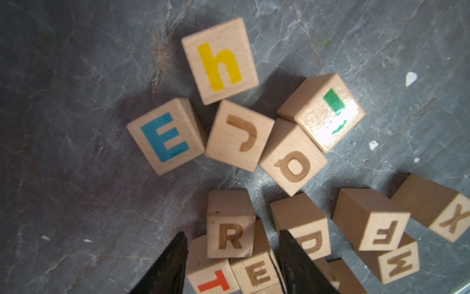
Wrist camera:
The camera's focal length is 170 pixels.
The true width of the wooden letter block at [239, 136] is 2.9cm.
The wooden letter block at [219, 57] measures 2.8cm across.
